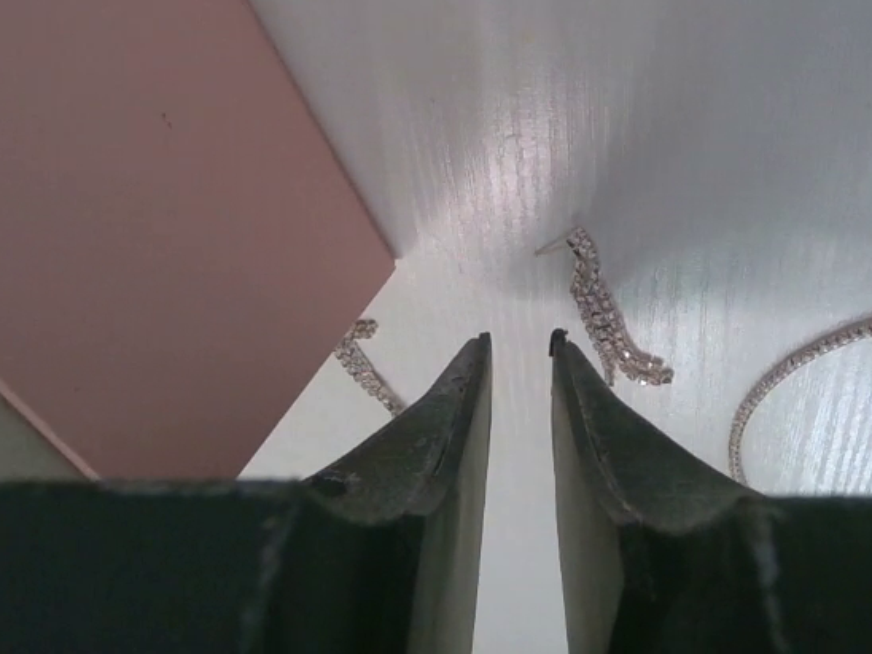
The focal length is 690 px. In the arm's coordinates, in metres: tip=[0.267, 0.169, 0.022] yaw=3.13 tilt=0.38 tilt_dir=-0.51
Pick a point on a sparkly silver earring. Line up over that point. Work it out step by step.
Sparkly silver earring: pixel (622, 355)
Spot straight below the gripper: (539, 310)
Offset right in the image ≈ 0.021 m
Offset up in the image ≈ -0.008 m
Image right, in the arm's axes = (cos(yaw), sin(yaw)) = (cos(3.13), sin(3.13)) = (-1.000, 0.012)
Image up, in the arm's axes = (-sin(yaw), cos(yaw)) = (-0.012, -1.000)
Move = offset right × image right + offset up × image up = 0.021 × (-1.000, 0.012) + (-0.008) × (-0.012, -1.000) = (-0.021, 0.008) m
Target = tip + move = (0.267, 0.169) + (-0.021, 0.008) = (0.246, 0.177) m
Length of the move = √((-0.021)² + 0.008²) = 0.022 m
Already lined up (within 0.02 m)? 0.022 ≥ 0.02, so no
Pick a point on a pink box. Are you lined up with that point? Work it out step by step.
Pink box: pixel (107, 215)
Spot straight below the gripper: (539, 310)
Offset right in the image ≈ -0.054 m
Offset up in the image ≈ 0.048 m
Image right, in the arm's axes = (cos(yaw), sin(yaw)) = (cos(3.13), sin(3.13)) = (-1.000, 0.012)
Image up, in the arm's axes = (-sin(yaw), cos(yaw)) = (-0.012, -1.000)
Move = offset right × image right + offset up × image up = -0.054 × (-1.000, 0.012) + 0.048 × (-0.012, -1.000) = (0.053, -0.049) m
Target = tip + move = (0.267, 0.169) + (0.053, -0.049) = (0.320, 0.120) m
Length of the move = √(0.053² + (-0.049)²) = 0.072 m
Lined up (within 0.02 m)? 0.072 ≥ 0.02, so no
